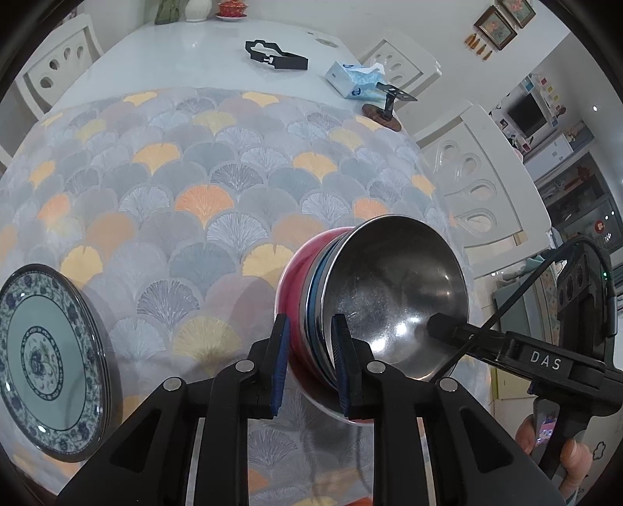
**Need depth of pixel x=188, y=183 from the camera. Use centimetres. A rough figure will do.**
~21 cm

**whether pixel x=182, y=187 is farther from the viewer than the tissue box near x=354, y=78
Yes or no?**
no

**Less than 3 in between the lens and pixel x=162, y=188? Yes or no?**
no

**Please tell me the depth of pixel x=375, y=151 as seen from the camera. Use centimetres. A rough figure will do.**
~34 cm

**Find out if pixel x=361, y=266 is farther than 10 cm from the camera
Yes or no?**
yes

